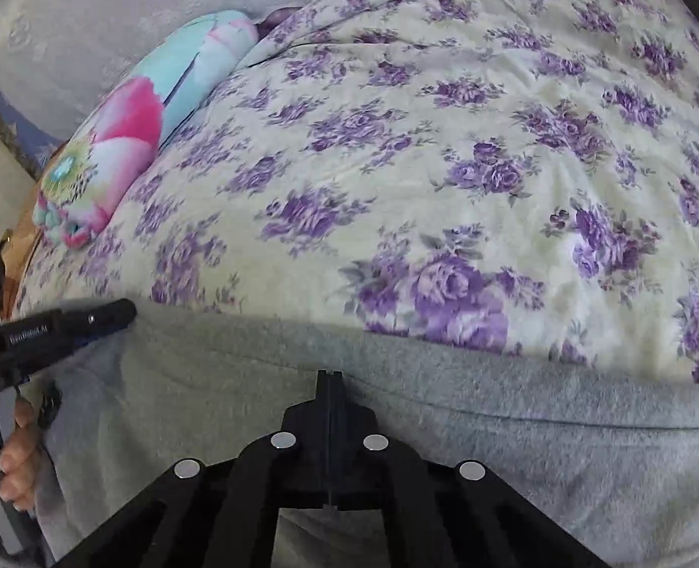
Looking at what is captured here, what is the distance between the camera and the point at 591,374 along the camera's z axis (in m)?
0.084

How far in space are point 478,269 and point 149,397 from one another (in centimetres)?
18.7

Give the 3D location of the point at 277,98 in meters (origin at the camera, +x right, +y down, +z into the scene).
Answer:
(-0.074, -0.202, 0.285)

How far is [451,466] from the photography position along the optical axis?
8.6 centimetres

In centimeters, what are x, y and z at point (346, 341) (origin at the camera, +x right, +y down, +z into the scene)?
(-0.1, 2.3, 12.3)

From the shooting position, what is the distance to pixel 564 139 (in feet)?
0.477

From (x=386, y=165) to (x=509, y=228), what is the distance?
0.084 meters

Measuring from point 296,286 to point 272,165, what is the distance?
0.119m

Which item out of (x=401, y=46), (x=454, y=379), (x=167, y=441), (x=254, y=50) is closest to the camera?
(x=454, y=379)

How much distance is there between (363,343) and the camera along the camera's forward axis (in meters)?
0.120

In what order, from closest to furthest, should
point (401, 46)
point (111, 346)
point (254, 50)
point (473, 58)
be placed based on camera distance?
point (111, 346) < point (473, 58) < point (401, 46) < point (254, 50)

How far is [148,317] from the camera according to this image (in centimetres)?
17.7

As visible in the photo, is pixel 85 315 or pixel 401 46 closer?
pixel 85 315

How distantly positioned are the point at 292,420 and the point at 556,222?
0.140 m

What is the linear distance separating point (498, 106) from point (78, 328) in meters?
0.326

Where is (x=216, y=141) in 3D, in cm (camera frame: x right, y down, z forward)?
(-13.4, -14.9, 27.4)

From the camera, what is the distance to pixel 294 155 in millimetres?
215

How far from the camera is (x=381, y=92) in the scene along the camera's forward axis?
0.231m

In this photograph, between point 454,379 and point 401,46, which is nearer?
point 454,379

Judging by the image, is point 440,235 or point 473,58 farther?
point 473,58

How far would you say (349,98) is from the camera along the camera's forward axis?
0.242 meters

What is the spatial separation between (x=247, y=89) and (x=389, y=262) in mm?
334

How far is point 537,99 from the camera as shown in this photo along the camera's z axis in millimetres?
170
